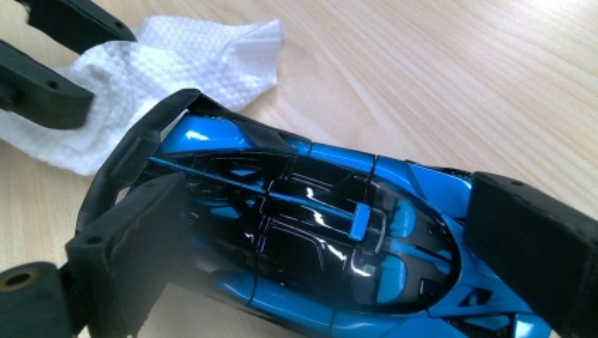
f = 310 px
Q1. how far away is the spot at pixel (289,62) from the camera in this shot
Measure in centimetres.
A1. 17.7 cm.

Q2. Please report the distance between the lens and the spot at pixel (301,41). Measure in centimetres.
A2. 18.6 cm.

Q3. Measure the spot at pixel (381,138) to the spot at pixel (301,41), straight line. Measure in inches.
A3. 3.3 in.

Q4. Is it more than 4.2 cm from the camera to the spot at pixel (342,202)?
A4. Yep.

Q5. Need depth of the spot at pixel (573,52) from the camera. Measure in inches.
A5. 6.5 in.

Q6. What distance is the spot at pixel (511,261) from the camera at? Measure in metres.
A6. 0.073 m.

